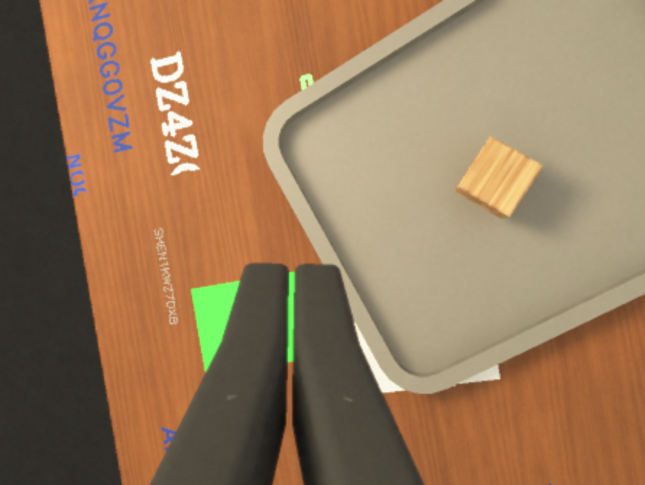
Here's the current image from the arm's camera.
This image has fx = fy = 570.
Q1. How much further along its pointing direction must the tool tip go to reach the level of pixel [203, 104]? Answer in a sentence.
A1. That'd be 17.6 cm.

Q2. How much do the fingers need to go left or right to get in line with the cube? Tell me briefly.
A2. Estimate: 7.8 cm to the right.

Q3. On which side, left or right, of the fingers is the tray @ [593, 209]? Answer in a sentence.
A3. I'm going with right.

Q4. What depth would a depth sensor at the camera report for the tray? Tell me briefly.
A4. Estimated at 23.0 cm.

